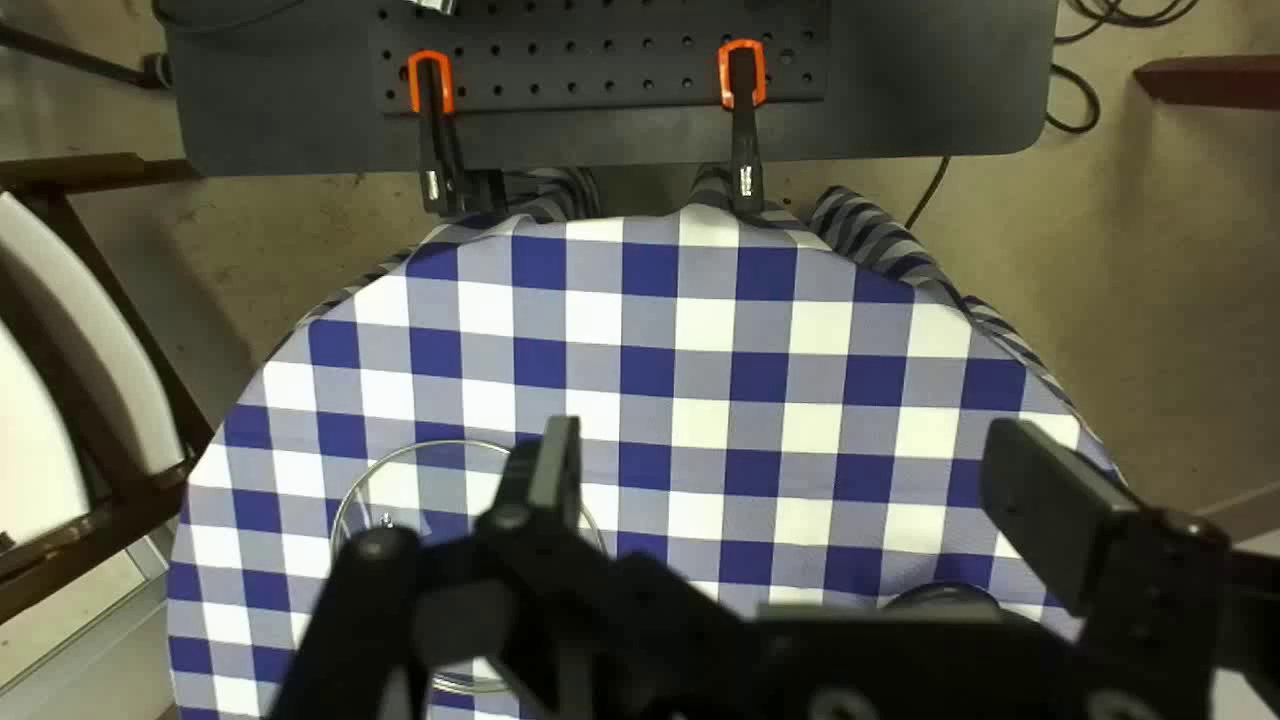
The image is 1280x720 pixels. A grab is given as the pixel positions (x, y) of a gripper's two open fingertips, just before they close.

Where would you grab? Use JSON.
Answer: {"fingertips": [[410, 144], [459, 144]]}

